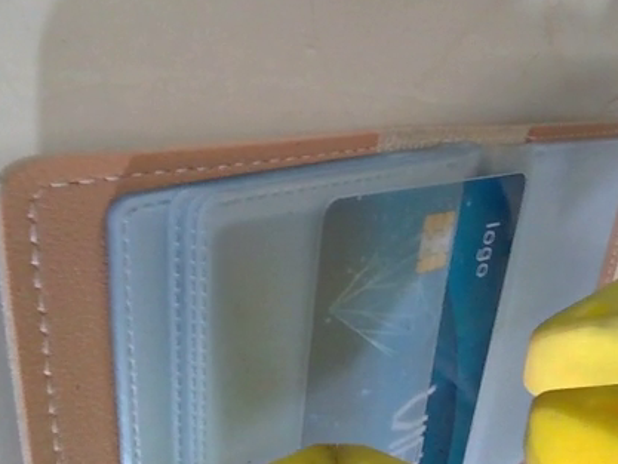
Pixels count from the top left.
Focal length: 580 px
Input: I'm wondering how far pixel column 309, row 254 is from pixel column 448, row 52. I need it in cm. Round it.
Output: 5
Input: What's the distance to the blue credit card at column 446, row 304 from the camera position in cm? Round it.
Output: 11
